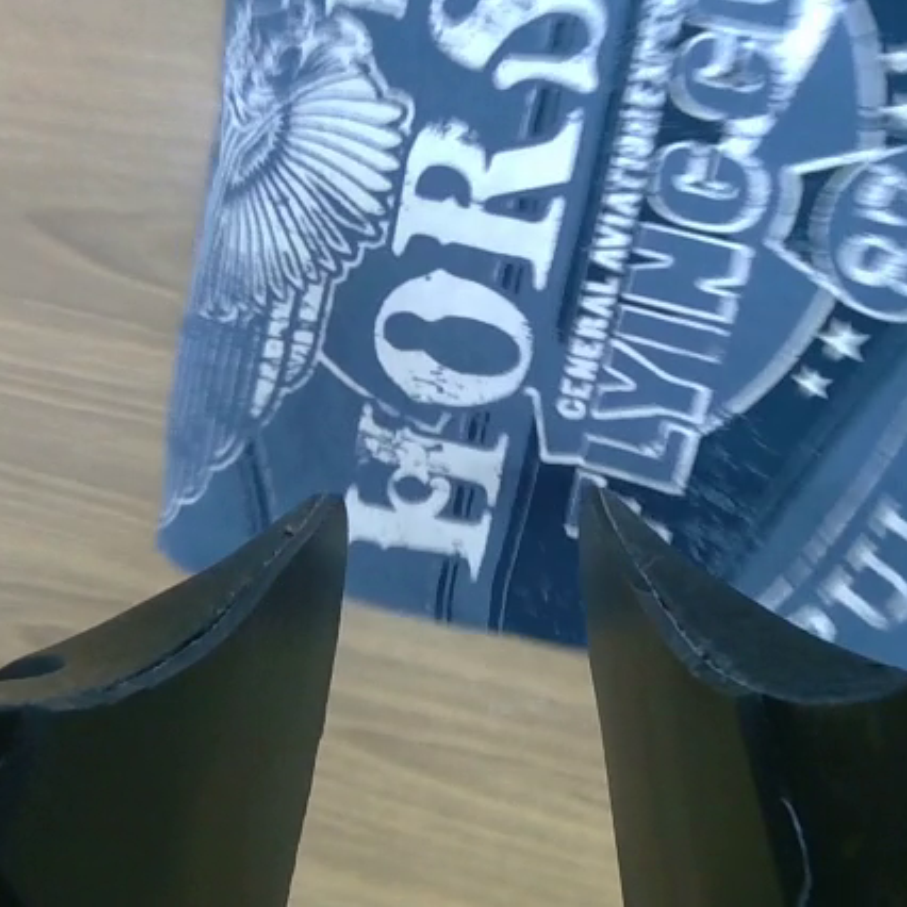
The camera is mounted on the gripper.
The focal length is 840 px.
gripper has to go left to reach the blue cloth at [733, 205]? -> No
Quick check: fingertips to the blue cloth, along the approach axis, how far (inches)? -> 2.8
